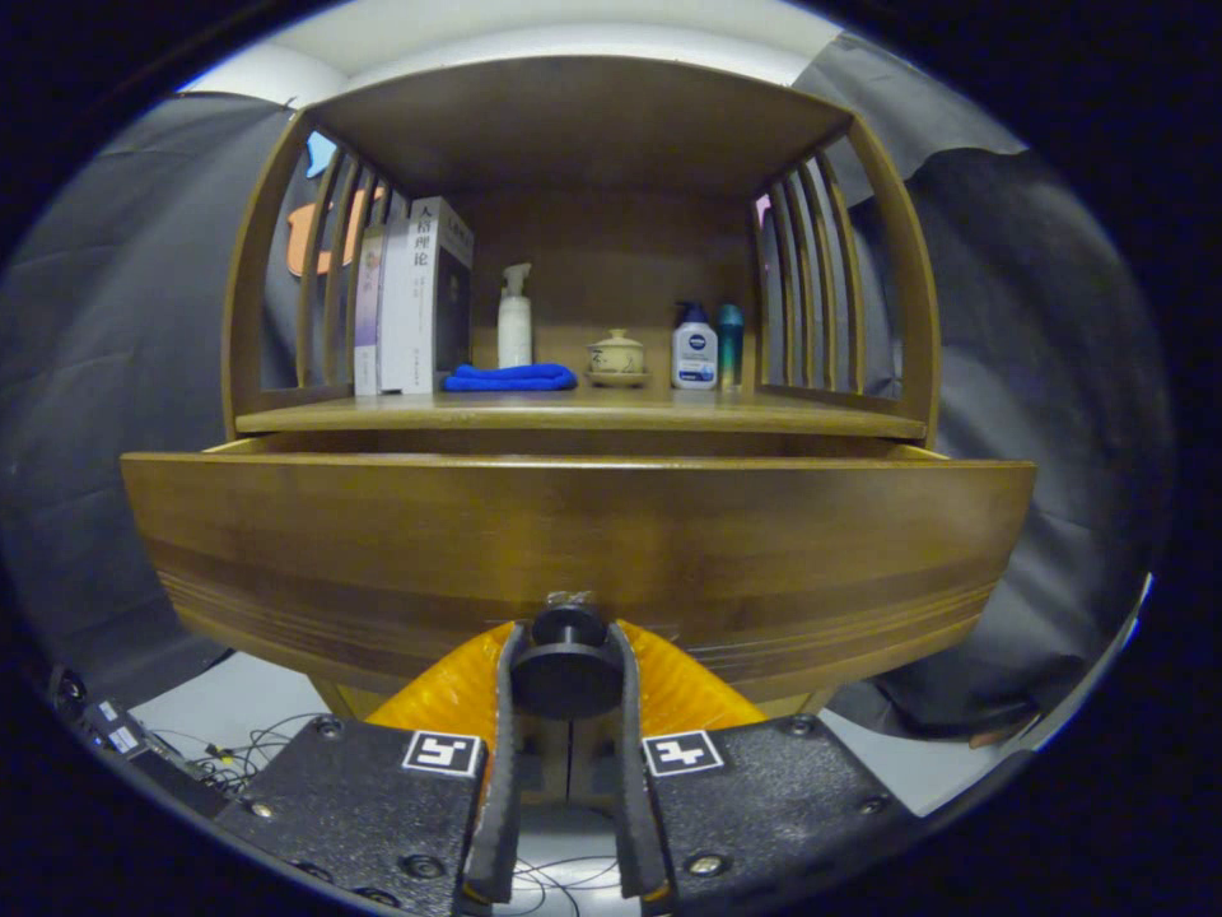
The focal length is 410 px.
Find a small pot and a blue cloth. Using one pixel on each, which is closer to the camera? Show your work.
Small pot: pixel (615, 354), depth ≈ 46.7 cm
Blue cloth: pixel (546, 377), depth ≈ 41.4 cm
Compare the depths: 41.4 < 46.7
Answer: blue cloth
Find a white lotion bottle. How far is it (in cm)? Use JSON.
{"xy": [513, 303], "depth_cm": 48.1}
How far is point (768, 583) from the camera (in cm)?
14.1
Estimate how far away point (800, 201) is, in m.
0.324
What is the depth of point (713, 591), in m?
0.141
